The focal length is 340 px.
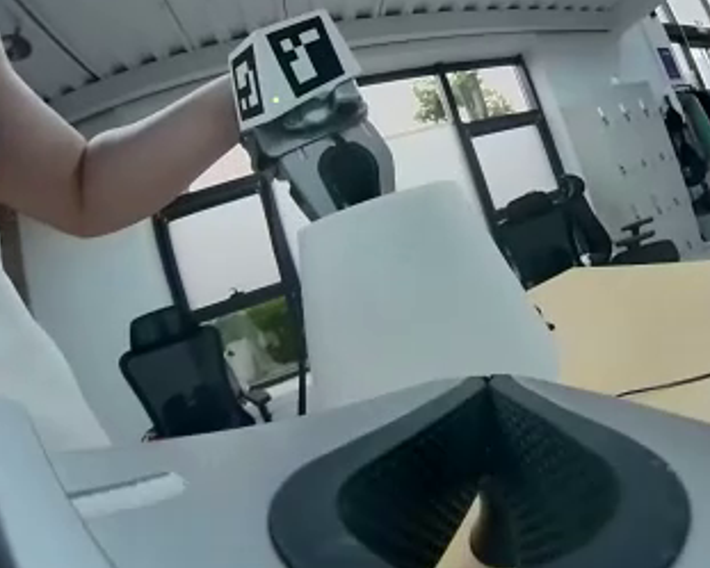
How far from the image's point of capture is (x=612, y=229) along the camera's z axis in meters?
2.23

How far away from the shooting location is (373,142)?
1.060 ft

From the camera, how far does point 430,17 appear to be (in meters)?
2.26

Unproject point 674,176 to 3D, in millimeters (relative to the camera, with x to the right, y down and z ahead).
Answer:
(2711, -851, 2014)

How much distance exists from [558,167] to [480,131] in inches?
33.25

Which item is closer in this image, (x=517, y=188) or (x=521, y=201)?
(x=521, y=201)

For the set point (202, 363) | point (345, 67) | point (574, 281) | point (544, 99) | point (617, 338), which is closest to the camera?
point (345, 67)

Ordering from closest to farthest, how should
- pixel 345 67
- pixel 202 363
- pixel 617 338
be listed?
pixel 345 67, pixel 617 338, pixel 202 363

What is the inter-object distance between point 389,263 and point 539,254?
2.15 metres

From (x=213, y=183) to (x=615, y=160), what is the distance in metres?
3.16

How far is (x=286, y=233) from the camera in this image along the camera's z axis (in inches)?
108.41

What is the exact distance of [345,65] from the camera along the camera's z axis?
274 millimetres

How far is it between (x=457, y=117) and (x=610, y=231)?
1688 mm

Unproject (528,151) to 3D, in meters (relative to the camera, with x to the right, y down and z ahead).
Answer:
(1.548, -1.212, 2.729)

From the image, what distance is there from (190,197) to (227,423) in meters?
1.71

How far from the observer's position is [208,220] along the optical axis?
2749mm

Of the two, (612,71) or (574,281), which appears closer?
(574,281)

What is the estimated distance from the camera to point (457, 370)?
186mm

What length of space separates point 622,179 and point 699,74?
9.555ft

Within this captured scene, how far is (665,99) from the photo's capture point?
2230mm

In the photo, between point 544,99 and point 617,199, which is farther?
point 544,99

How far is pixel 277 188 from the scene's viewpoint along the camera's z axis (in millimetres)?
2734

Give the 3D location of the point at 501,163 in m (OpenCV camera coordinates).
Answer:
(1.250, -1.064, 2.728)
